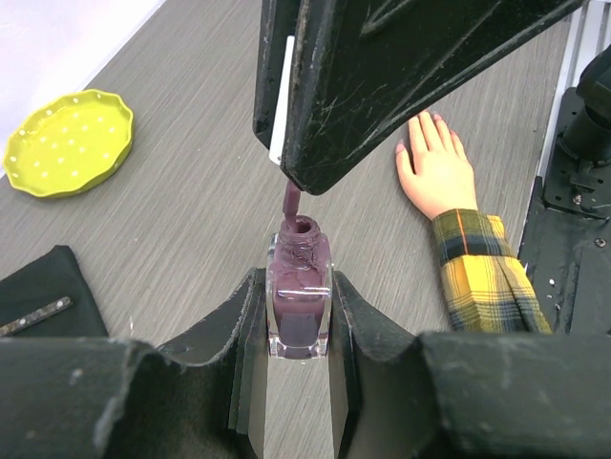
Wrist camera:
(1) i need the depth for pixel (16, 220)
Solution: roughly 50.9 cm
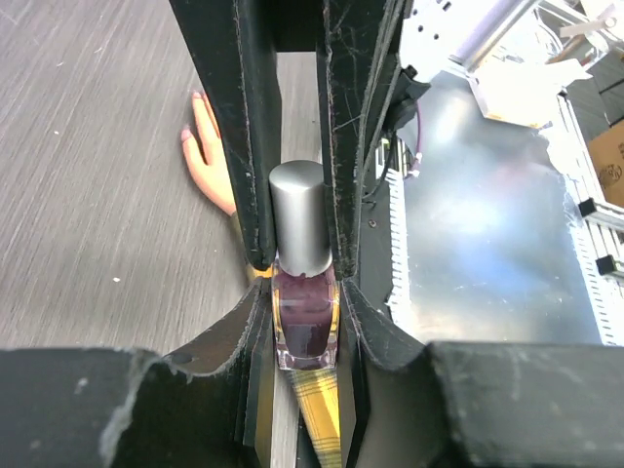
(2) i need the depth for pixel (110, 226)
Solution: roughly 36.9 cm
